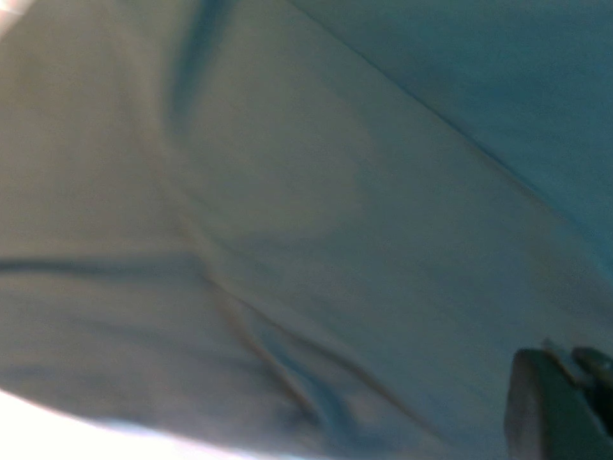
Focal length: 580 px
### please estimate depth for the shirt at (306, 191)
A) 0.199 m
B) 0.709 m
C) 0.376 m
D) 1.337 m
C) 0.376 m

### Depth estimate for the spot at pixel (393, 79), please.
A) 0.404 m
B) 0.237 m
A) 0.404 m

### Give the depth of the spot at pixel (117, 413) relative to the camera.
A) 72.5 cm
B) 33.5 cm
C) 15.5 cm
B) 33.5 cm

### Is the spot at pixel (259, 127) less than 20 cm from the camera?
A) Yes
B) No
B) No

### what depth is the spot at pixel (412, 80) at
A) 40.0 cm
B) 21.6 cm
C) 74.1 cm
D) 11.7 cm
A) 40.0 cm

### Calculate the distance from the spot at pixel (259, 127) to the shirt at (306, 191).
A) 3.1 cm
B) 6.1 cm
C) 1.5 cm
B) 6.1 cm

